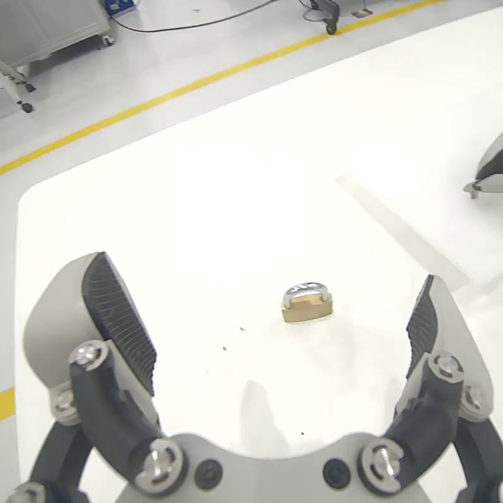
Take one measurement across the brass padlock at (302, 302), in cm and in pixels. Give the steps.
Actual size ≈ 4.0 cm
Endpoints: (282, 307), (331, 296)
Size in pixels = √((331 - 282)² + (307 - 296)²) = 50 px
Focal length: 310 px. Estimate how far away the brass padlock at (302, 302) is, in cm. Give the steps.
Distance = focal length × actual size / size in pixels = 310 × 4.0 / 50 = 24.8 cm
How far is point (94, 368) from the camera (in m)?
0.075
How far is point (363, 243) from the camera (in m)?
0.313
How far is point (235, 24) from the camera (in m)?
2.510
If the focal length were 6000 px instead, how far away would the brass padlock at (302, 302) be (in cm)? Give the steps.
Distance = focal length × actual size / size in pixels = 6000 × 4.0 / 50 = 480.0 cm
